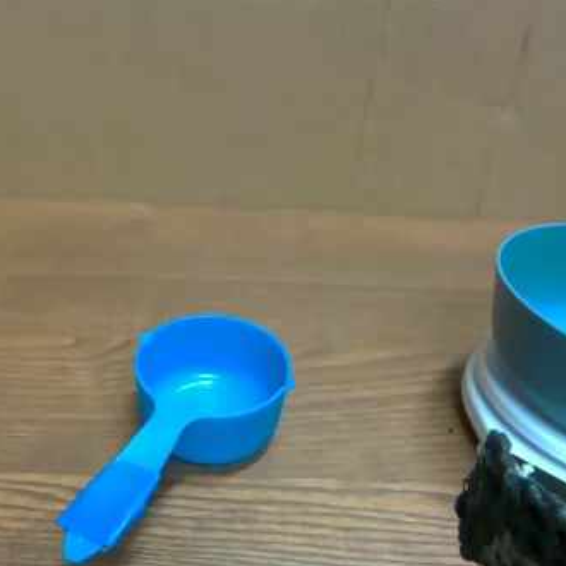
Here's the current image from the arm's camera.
[INFO] lateral correction for the small blue scoop at pixel (215, 369): Right: 0.1 cm.
[INFO] jaw tips to the small blue scoop at pixel (215, 369) forward along the gripper's axis: 22.0 cm.
